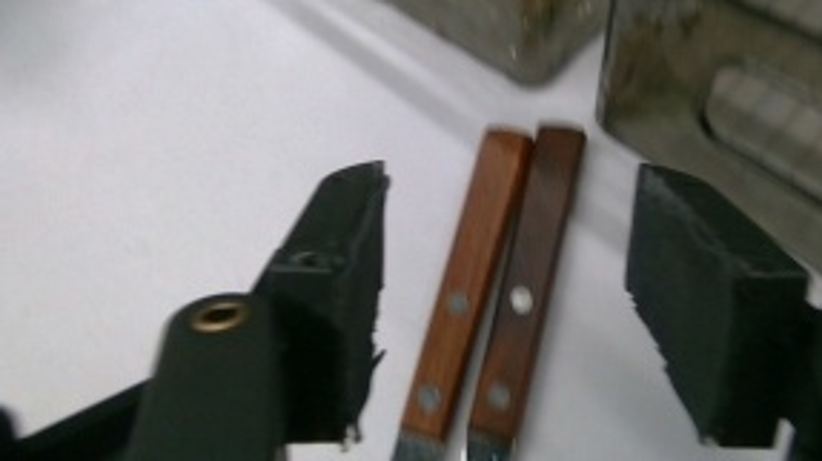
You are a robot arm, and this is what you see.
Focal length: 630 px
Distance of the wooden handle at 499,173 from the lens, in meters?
0.193 m
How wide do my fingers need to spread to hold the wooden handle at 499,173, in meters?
0.013 m
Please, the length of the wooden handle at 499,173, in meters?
0.092 m
